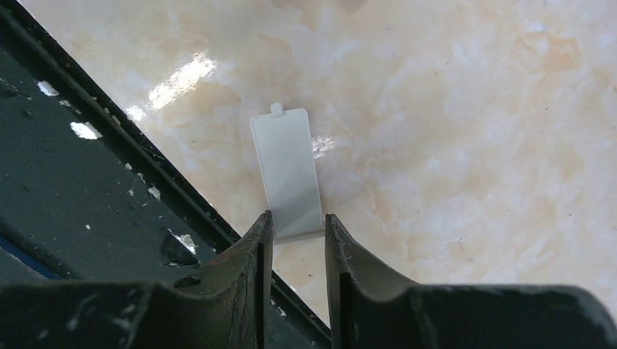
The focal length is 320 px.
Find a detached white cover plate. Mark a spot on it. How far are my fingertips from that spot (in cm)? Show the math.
Where the fingertips would meet: pixel (300, 220), depth: about 14.9 cm
Detached white cover plate: pixel (281, 131), depth: about 13.6 cm
Ahead = object depth - fingertip depth = 13.6 - 14.9 = -1.3 cm
Right of the fingertips: about -0.8 cm
Down from the fingertips: about -4.0 cm
Total distance = sqrt(ahead^2 + right^2 + down^2) = sqrt((-1.3)^2 + (-0.8)^2 + (-4.0)^2) = 4.3 cm
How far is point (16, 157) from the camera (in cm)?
12.0
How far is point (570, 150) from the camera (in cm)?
17.3
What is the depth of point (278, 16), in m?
0.122
